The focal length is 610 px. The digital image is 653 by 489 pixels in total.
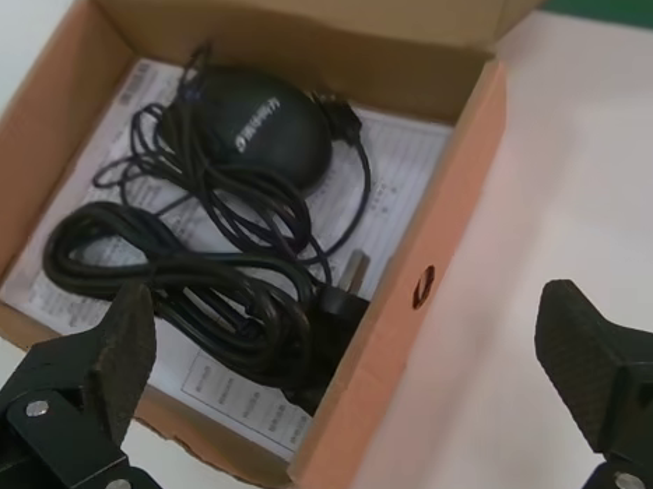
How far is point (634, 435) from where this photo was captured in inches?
3.52

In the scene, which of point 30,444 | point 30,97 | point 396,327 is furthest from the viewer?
point 30,97

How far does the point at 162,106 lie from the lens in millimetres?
327

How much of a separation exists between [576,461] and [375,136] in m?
0.16

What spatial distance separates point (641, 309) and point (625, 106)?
84 mm

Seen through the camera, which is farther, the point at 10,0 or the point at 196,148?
the point at 10,0

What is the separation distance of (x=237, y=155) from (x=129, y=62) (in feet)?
0.45

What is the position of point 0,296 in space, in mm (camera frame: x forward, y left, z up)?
(328, 179, -29)

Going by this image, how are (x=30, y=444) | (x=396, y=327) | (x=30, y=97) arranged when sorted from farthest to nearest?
(x=30, y=97), (x=396, y=327), (x=30, y=444)

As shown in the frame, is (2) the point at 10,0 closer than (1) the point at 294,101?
No

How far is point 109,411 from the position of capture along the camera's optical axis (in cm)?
11.4

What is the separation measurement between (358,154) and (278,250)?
0.06m

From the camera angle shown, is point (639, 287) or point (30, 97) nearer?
point (639, 287)

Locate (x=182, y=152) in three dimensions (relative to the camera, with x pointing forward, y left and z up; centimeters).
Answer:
(28.2, 6.7, 4.2)

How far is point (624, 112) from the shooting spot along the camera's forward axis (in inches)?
9.83

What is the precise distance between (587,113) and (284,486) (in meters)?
0.19

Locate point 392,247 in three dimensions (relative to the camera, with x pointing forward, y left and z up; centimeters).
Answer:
(26.2, -2.8, -0.2)

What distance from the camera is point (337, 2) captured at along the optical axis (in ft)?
0.84

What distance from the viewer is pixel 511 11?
0.23m

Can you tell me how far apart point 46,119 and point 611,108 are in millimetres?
278

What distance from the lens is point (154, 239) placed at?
28.7 cm

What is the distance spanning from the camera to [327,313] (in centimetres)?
22.9

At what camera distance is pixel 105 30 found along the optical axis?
13.53 inches
